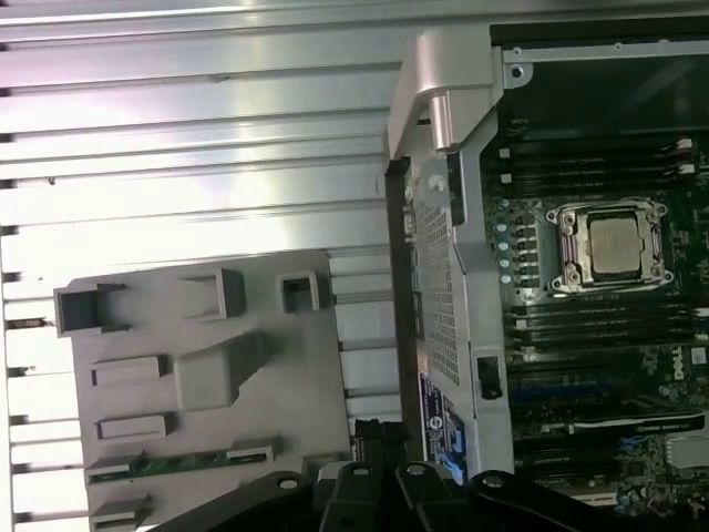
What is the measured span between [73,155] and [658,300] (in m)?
0.505

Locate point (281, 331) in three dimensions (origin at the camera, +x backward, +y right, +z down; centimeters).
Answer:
(-36.2, -5.8, 4.9)

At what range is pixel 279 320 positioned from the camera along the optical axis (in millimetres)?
362

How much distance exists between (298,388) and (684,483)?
32.4cm

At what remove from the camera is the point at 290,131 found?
37.5 centimetres

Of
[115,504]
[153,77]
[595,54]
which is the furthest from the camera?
[153,77]

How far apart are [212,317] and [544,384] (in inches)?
10.53

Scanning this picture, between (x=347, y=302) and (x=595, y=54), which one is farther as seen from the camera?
(x=347, y=302)

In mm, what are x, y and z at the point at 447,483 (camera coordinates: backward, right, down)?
(-106, 23, 51)

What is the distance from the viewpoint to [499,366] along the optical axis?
204mm

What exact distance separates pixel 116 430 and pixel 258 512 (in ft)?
1.021

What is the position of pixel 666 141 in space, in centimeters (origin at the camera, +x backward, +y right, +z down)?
(-35.9, 26.0, -10.9)

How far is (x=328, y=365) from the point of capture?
363 mm

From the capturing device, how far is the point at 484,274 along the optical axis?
205 mm

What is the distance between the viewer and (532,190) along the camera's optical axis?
0.359 m

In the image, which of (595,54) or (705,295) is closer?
(595,54)

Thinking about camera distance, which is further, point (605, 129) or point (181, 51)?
point (181, 51)

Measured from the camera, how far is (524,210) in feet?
1.179

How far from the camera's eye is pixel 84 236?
1.207ft

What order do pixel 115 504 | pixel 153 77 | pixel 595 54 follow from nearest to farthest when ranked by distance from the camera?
pixel 595 54 < pixel 115 504 < pixel 153 77

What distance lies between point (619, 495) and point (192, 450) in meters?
0.349

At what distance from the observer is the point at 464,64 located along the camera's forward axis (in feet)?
0.685

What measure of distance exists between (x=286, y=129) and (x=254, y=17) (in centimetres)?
10.3
